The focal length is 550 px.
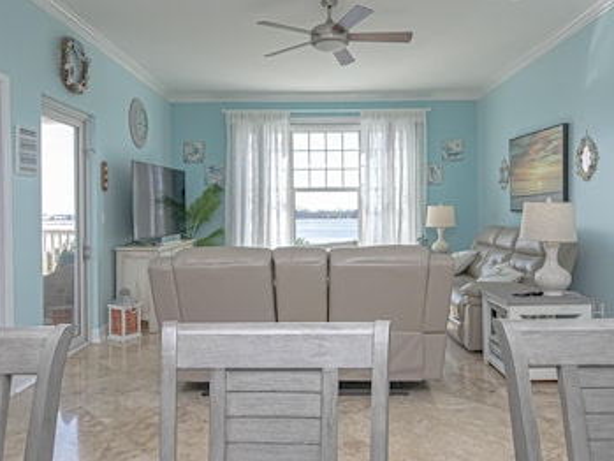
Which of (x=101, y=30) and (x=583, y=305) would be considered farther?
(x=101, y=30)

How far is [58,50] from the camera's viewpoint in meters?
4.02

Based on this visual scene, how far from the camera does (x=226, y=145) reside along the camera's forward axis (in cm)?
724

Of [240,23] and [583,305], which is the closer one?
[583,305]

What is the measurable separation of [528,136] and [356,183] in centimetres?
248

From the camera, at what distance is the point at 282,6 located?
4024 mm

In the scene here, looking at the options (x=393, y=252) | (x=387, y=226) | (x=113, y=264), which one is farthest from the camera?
(x=387, y=226)

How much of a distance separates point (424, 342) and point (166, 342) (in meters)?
2.55

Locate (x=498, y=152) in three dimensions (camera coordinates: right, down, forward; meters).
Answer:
(2.25, -0.93, 6.44)

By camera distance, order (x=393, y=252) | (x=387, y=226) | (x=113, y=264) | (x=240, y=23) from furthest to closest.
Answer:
(x=387, y=226) > (x=113, y=264) > (x=240, y=23) > (x=393, y=252)

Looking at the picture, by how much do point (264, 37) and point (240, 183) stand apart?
8.80 feet

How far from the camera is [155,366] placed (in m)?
4.02

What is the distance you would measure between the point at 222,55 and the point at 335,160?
250cm

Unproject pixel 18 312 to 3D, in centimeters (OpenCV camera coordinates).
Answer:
(-185, 52, 352)

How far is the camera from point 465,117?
7212mm

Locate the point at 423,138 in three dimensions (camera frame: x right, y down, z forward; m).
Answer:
(1.51, -1.21, 7.12)

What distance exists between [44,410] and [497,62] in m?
5.71

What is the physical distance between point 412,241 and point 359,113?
181 centimetres

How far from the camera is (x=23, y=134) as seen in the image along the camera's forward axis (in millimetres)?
3570

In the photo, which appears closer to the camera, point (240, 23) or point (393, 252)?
point (393, 252)

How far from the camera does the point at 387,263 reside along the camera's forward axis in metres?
3.04

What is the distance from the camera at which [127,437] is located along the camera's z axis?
278 centimetres

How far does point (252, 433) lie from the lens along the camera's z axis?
3.14 feet
